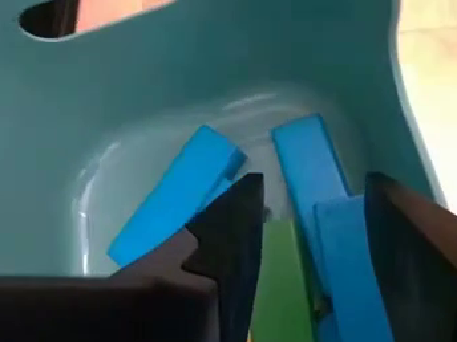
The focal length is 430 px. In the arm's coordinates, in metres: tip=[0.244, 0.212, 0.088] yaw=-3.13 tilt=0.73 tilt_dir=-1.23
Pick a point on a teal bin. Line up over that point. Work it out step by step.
Teal bin: pixel (245, 47)
Going straight down, the gripper lands at: (346, 210)
Offset right in the picture ≈ -0.035 m
Offset up in the picture ≈ 0.066 m
Picture right, in the arm's axes = (cos(yaw), sin(yaw)) = (cos(-3.13), sin(-3.13)) = (-1.000, -0.012)
Picture up, in the arm's axes = (-sin(yaw), cos(yaw)) = (0.012, -1.000)
Move = offset right · picture right + offset up · picture up = -0.035 · (-1.000, -0.012) + 0.066 · (0.012, -1.000) = (0.036, -0.066) m
Goal = tip + move = (0.244, 0.212) + (0.036, -0.066) = (0.280, 0.146) m
Distance to move = √(0.036² + (-0.066)²) = 0.075 m
Lined up to begin with (within 0.02 m)? 0.075 ≥ 0.02, so no
